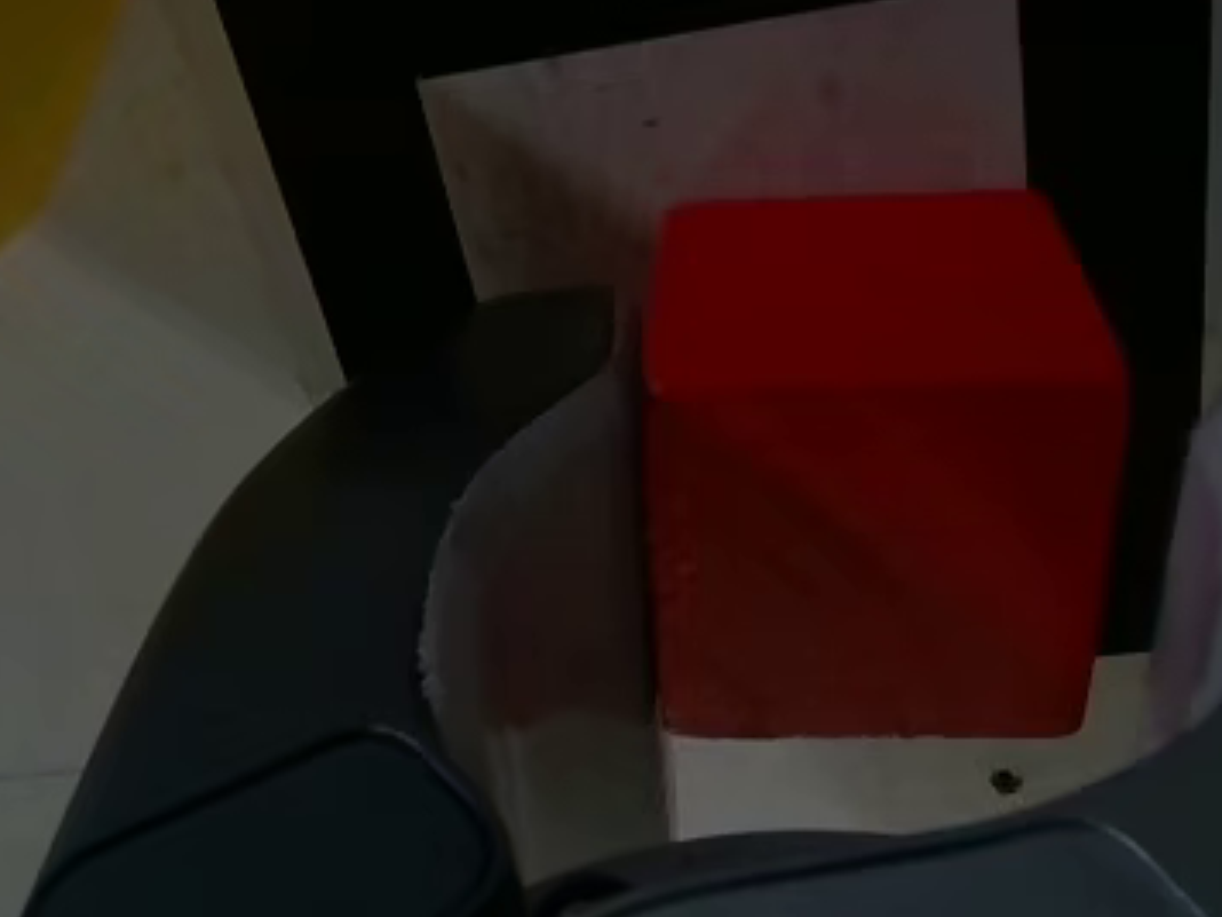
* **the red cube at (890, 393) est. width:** 3.8 centimetres
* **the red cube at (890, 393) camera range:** 10.8 centimetres
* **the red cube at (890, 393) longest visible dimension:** 5.4 centimetres
